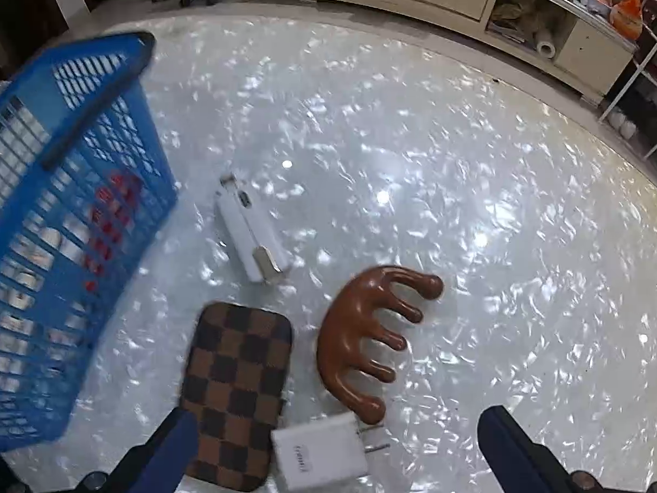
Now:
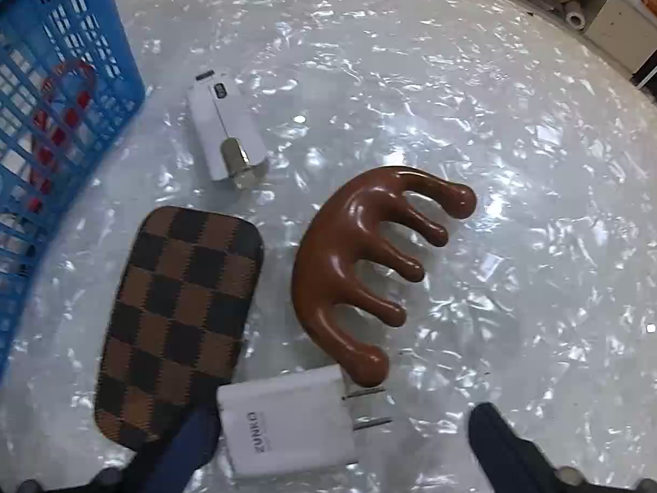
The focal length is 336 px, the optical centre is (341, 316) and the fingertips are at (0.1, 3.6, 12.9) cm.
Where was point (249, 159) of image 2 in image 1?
[277, 267]
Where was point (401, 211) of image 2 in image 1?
[388, 300]
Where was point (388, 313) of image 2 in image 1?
[383, 374]
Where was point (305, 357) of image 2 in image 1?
[327, 407]
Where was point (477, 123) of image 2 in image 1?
[445, 213]
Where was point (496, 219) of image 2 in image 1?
[459, 294]
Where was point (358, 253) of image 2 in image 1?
[360, 333]
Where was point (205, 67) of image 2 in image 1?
[225, 169]
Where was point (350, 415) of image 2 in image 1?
[362, 444]
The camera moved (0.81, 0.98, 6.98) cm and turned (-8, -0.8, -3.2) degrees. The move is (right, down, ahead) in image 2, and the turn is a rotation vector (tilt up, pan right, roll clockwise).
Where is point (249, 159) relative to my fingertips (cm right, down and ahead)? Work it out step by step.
Match in image 1: (277, 267)
Lens distortion: too large to triangulate
Estimated depth ≈ 15.2 cm
Right of the camera ≈ -4.7 cm
Down from the camera ≈ -7.9 cm
Offset = (right, down, depth) - fingertips = (-4.7, -7.9, 15.2) - (0.1, 3.6, 12.9) = (-4.8, -11.5, 2.3) cm
Would the fingertips close on that exact spot? no
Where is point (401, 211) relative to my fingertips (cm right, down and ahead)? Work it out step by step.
Match in image 1: (388, 300)
Lens distortion: too large to triangulate
Estimated depth ≈ 14.1 cm
Right of the camera ≈ 2.6 cm
Down from the camera ≈ -4.6 cm
Offset = (right, down, depth) - fingertips = (2.6, -4.6, 14.1) - (0.1, 3.6, 12.9) = (2.5, -8.2, 1.2) cm
Would the fingertips close on that exact spot? no
